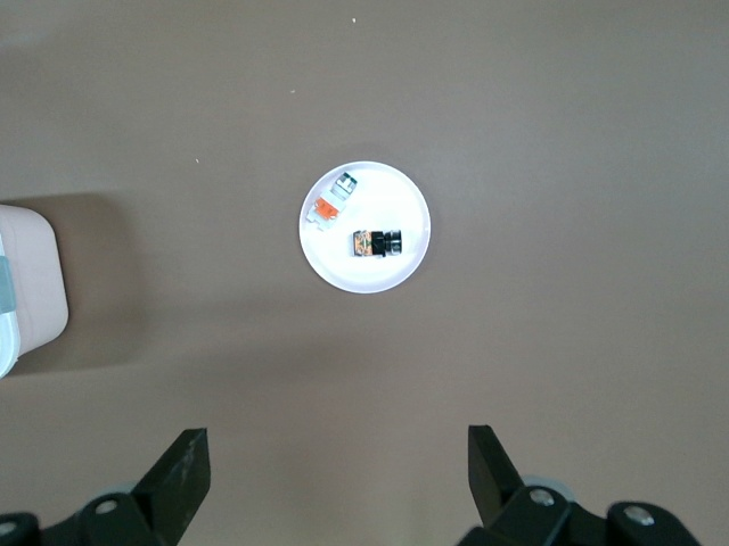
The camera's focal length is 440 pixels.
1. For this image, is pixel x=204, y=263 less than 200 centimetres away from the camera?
Yes
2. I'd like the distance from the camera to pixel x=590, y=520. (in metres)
Approx. 0.103 metres
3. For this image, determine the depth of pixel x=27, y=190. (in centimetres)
Approx. 62.7 centimetres
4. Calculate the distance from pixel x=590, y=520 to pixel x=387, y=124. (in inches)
Approx. 22.9 inches
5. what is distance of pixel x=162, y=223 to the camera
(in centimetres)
Approx. 63.3 centimetres
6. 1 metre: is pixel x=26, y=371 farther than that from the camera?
No
